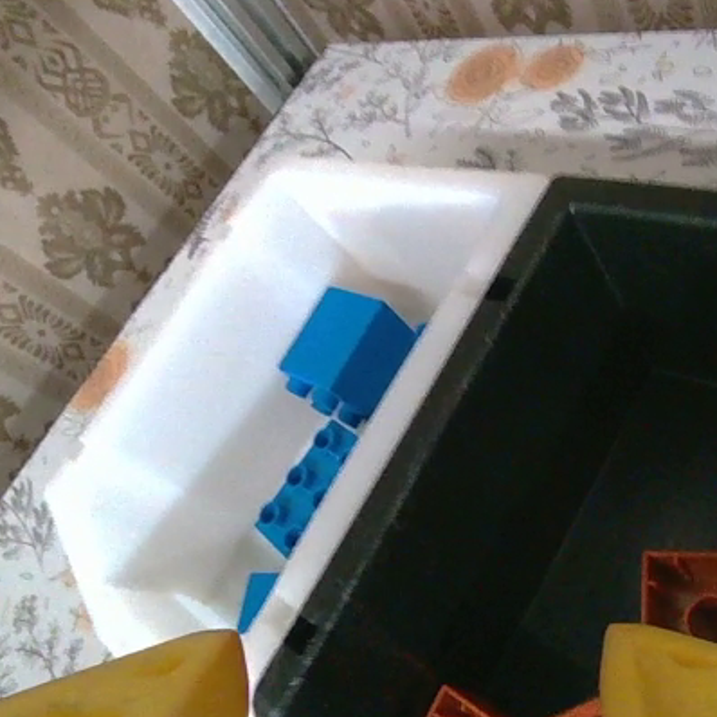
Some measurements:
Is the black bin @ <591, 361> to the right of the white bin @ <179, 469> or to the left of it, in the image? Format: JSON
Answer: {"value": "right"}
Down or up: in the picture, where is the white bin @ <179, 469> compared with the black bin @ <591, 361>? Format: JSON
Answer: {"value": "down"}
